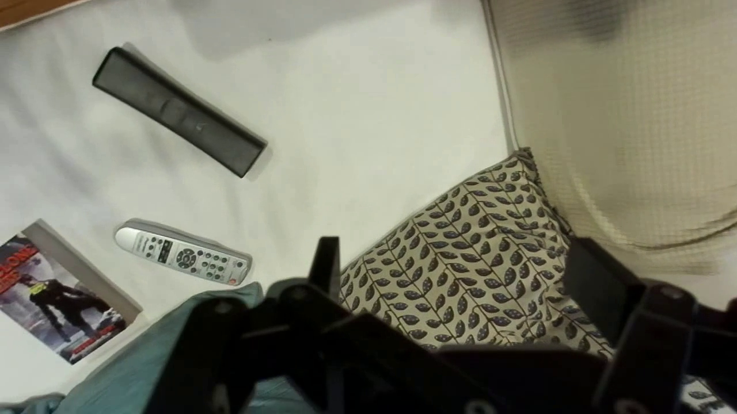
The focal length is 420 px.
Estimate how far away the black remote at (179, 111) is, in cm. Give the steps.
Physical span ≈ 4.9 cm
Edges: (169, 128), (191, 93)
Span in pixels = √((191 − 169)² + (128 − 93)²) = 41 px
Depth = focal length × physical span / span in pixels = 420 × 4.9 / 41 = 50.2 cm
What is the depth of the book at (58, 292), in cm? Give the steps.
Physical span ≈ 11.5 cm
Edges: (26, 329), (86, 261)
Span in pixels = √((86 − 26)² + (329 − 261)²) = 91 px
Depth = focal length × physical span / span in pixels = 420 × 11.5 / 91 = 53.1 cm
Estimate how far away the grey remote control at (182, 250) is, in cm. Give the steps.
Physical span ≈ 4.9 cm
Edges: (176, 269), (188, 234)
Span in pixels = √((188 − 176)² + (269 − 234)²) = 37 px
Depth = focal length × physical span / span in pixels = 420 × 4.9 / 37 = 55.6 cm
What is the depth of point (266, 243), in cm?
57.9
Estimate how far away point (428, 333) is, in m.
0.501
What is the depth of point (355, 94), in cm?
52.9
